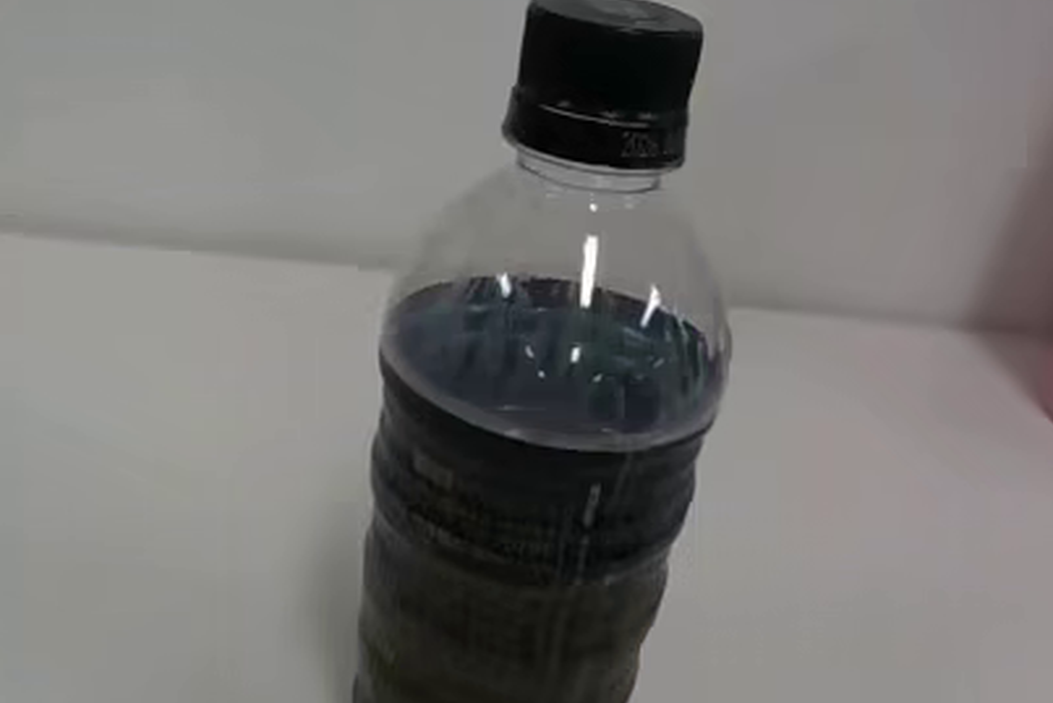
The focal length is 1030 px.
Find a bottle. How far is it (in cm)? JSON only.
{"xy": [542, 450], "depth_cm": 18.0}
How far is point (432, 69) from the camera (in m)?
0.452
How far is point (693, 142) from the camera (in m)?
0.474
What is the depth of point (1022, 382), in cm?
49.7
